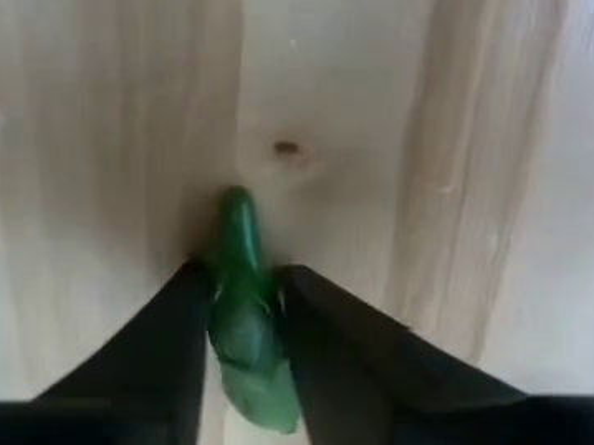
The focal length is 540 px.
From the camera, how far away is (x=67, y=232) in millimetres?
93

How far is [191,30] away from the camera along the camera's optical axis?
0.08 meters

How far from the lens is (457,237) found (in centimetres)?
11.4

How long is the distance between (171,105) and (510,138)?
0.06 m

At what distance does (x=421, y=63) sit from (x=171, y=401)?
6.8 cm

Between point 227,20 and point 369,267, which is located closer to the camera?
point 227,20

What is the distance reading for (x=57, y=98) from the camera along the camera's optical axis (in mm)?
82

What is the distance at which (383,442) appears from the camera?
66 mm

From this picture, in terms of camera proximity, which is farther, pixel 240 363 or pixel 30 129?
pixel 240 363

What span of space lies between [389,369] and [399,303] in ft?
0.17

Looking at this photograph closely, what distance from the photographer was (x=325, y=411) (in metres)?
0.09

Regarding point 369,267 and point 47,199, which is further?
point 369,267

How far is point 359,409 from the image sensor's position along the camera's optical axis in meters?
0.07

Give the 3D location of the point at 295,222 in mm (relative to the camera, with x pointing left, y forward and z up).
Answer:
(1, 104, 0)

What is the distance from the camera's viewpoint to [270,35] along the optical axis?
8.7 centimetres

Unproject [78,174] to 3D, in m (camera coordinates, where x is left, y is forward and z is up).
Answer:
(0.038, 0.089, 0.008)

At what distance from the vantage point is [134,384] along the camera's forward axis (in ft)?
0.20

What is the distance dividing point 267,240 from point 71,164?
0.127 ft

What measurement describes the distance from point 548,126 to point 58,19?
3.48 inches

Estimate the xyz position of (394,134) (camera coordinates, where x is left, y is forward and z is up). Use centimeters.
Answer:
(-1.7, 10.1, 1.6)
